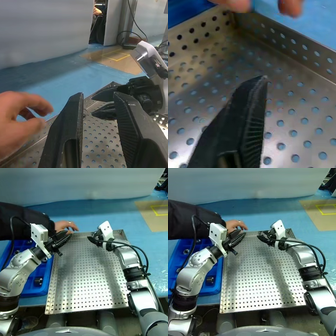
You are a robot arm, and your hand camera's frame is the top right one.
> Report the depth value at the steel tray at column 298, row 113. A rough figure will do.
It's roughly 21 cm from the lens.
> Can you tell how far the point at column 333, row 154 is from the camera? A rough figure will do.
About 18 cm from the camera.
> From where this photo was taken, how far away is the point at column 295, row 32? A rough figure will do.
That's 23 cm.
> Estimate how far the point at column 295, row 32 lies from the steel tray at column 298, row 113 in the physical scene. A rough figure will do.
Approximately 8 cm.
